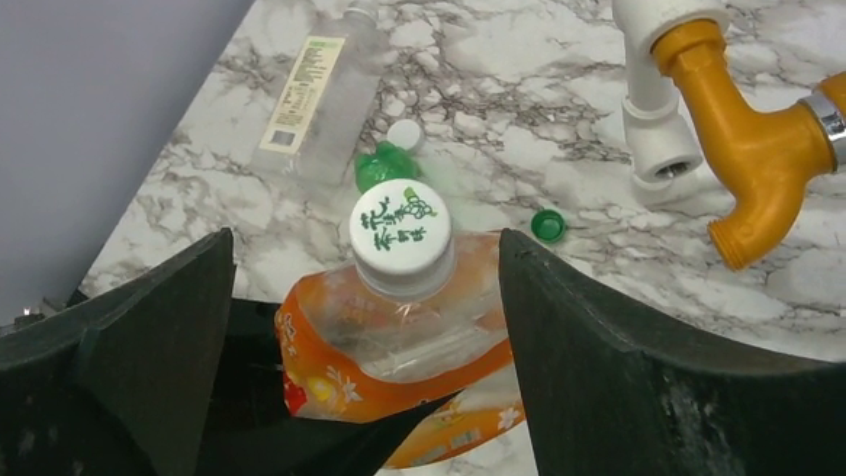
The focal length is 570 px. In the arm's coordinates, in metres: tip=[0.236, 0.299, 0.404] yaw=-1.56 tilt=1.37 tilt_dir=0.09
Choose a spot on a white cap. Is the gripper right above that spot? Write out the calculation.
White cap: pixel (399, 221)
Going straight down, the gripper lands at: (376, 255)
Offset right in the picture ≈ 0.007 m
Offset up in the picture ≈ 0.010 m
Picture right, in the arm's axes = (cos(yaw), sin(yaw)) = (cos(-1.56), sin(-1.56)) = (0.011, -1.000)
Picture up, in the arm's axes = (-sin(yaw), cos(yaw)) = (1.000, 0.011)
Move = offset right × picture right + offset up × picture up = 0.007 × (0.011, -1.000) + 0.010 × (1.000, 0.011) = (0.010, -0.007) m
Goal = tip + move = (0.236, 0.299) + (0.010, -0.007) = (0.246, 0.292) m
Length of the move = √(0.010² + (-0.007)²) = 0.012 m
Lined up (within 0.02 m)? 0.012 < 0.02, so yes
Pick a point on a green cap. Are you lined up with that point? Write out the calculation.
Green cap: pixel (547, 225)
Going straight down, the gripper lands at: (376, 255)
Offset right in the picture ≈ 0.017 m
Offset up in the picture ≈ 0.143 m
Picture right, in the arm's axes = (cos(yaw), sin(yaw)) = (cos(-1.56), sin(-1.56)) = (0.011, -1.000)
Picture up, in the arm's axes = (-sin(yaw), cos(yaw)) = (1.000, 0.011)
Move = offset right × picture right + offset up × picture up = 0.017 × (0.011, -1.000) + 0.143 × (1.000, 0.011) = (0.143, -0.015) m
Goal = tip + move = (0.236, 0.299) + (0.143, -0.015) = (0.379, 0.284) m
Length of the move = √(0.143² + (-0.015)²) = 0.144 m
Lined up (within 0.02 m)? 0.144 ≥ 0.02, so no
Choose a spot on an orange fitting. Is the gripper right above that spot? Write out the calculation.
Orange fitting: pixel (764, 156)
Going straight down, the gripper lands at: (376, 255)
Offset right in the picture ≈ 0.120 m
Offset up in the picture ≈ 0.046 m
Picture right, in the arm's axes = (cos(yaw), sin(yaw)) = (cos(-1.56), sin(-1.56)) = (0.011, -1.000)
Picture up, in the arm's axes = (-sin(yaw), cos(yaw)) = (1.000, 0.011)
Move = offset right × picture right + offset up × picture up = 0.120 × (0.011, -1.000) + 0.046 × (1.000, 0.011) = (0.047, -0.119) m
Goal = tip + move = (0.236, 0.299) + (0.047, -0.119) = (0.283, 0.180) m
Length of the move = √(0.047² + (-0.119)²) = 0.128 m
Lined up (within 0.02 m)? 0.128 ≥ 0.02, so no
